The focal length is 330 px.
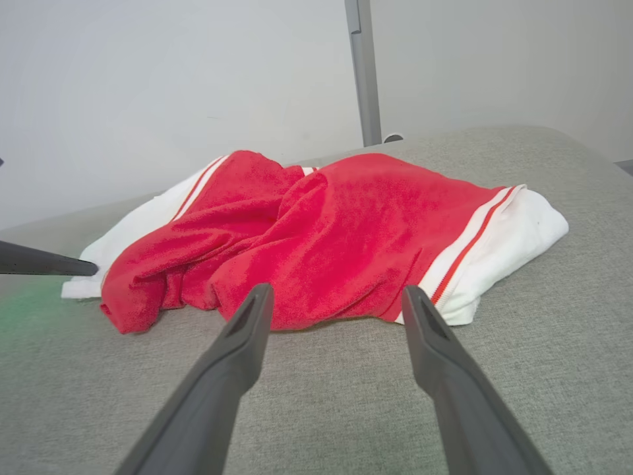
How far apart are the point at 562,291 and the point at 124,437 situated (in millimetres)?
277

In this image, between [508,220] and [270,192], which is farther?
[270,192]

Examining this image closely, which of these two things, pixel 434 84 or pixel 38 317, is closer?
pixel 38 317

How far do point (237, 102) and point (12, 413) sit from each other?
490 mm

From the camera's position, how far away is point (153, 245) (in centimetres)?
23.3

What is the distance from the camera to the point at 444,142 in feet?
1.235

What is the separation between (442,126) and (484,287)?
0.515 m

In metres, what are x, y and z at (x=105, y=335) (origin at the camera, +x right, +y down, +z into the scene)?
(-0.154, 0.071, 0.242)

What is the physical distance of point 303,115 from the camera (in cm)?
57.6

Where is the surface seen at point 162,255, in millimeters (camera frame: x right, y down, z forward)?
(-108, 13, 233)

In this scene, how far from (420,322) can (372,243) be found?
0.135 m

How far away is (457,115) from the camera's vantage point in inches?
23.77

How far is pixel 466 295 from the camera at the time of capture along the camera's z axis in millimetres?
182

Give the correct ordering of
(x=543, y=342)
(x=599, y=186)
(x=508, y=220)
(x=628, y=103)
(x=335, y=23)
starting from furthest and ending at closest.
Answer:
(x=628, y=103)
(x=335, y=23)
(x=599, y=186)
(x=508, y=220)
(x=543, y=342)

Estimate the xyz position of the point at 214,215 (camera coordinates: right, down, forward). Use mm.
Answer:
(-75, -16, 245)

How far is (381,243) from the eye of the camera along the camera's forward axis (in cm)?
22.4

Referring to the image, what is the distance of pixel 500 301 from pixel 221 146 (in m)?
0.533

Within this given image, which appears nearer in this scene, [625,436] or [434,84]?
[625,436]

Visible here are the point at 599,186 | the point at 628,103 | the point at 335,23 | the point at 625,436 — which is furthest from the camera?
the point at 628,103

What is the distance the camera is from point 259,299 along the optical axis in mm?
99

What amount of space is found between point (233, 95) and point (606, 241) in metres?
0.533

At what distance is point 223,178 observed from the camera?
27.8 cm

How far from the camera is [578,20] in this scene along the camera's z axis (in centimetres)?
50.7
